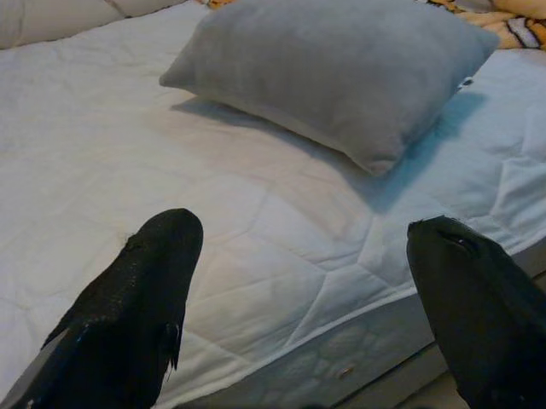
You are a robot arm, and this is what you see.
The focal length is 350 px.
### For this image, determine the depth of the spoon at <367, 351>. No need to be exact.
Not in the image

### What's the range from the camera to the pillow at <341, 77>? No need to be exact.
36 cm

